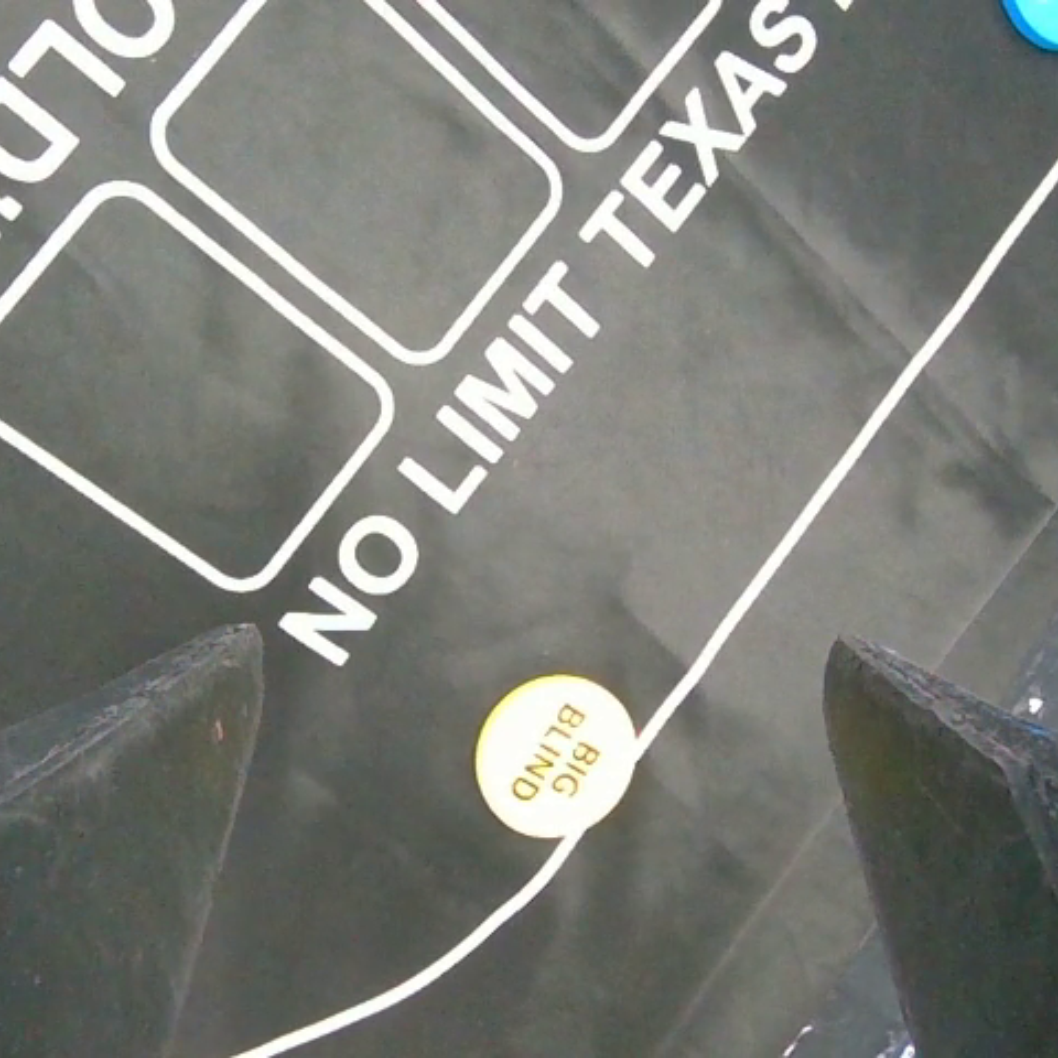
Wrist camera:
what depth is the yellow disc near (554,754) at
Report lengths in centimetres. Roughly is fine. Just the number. 29
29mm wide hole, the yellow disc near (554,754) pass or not No
